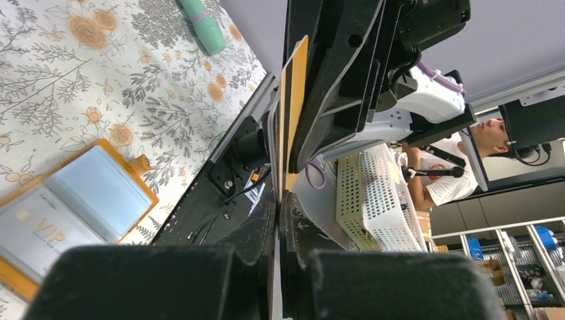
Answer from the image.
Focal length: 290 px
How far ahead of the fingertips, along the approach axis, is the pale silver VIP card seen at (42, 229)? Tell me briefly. Something like 4.0 centimetres.
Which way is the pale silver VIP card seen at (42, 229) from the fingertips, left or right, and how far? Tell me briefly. Looks like 22.3 centimetres to the left.
